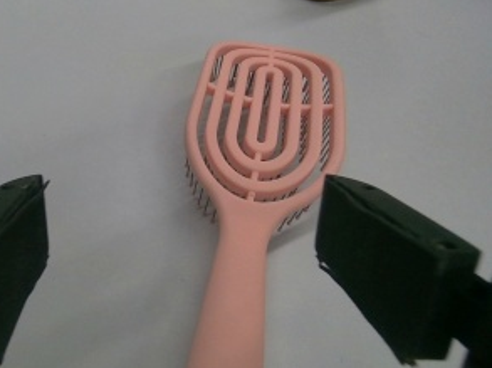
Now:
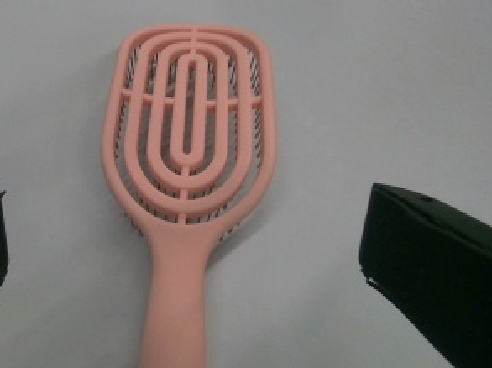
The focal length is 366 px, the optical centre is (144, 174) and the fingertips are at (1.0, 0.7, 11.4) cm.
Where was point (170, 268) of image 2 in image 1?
[237, 236]
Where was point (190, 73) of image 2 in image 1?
[267, 82]
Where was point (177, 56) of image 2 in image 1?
[256, 66]
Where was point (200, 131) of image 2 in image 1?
[274, 127]
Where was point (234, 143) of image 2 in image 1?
[303, 141]
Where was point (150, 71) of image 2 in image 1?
[232, 75]
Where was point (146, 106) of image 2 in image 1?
[227, 101]
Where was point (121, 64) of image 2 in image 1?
[208, 65]
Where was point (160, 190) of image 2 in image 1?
[234, 169]
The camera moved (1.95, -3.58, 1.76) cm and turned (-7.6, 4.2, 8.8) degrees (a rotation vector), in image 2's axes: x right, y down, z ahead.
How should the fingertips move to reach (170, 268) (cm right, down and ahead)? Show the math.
Match in image 1: (237, 236)
Lens distortion: small
Without the rotation = (237, 236) rotated by (7.6, -4.2, -8.8) degrees = (213, 174)
Disparity in y = 174 - 268 = -94 px
Pixels from centre = 174 - 174 = 0 px
Depth = (focal length * move down - pixels from centre * move ahead) / disparity = (366 * (-3.58) - 0 * 1.76) / (-94) = (-1310.28 - 0) / (-94) = -1310.28 / (-94) = 13.9 cm
Right of the camera = (x - centre x) * depth / focal length = (170 - 144) * 13.9 / 366 = 1.0 cm
Down from the camera = (y - centre y) * depth / focal length = (268 - 174) * 13.9 / 366 = 3.6 cm
From the fingertips = (right, down, depth) - fingertips = (1.0, 3.6, 13.9) - (1.0, 0.7, 11.4) = (0.0, 2.9, 2.5) cm
Between the fingers? no
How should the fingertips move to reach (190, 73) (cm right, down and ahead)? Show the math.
Match in image 1: (267, 82)
Lens distortion: small
Without the rotation = (267, 82) rotated by (7.6, -4.2, -8.8) degrees = (223, 14)
Disparity in y = 14 - 73 = -59 px
Pixels from centre = 14 - 174 = -160 px
Depth = (focal length * move down - pixels from centre * move ahead) / disparity = (366 * (-3.58) - (-160) * 1.76) / (-59) = (-1310.28 - (-281.6)) / (-59) = -1028.68 / (-59) = 17.4 cm
Right of the camera = (x - centre x) * depth / focal length = (190 - 144) * 17.4 / 366 = 2.2 cm
Down from the camera = (y - centre y) * depth / focal length = (73 - 174) * 17.4 / 366 = -4.8 cm
From the fingertips = (right, down, depth) - fingertips = (2.2, -4.8, 17.4) - (1.0, 0.7, 11.4) = (1.2, -5.5, 6.0) cm
Between the fingers? no
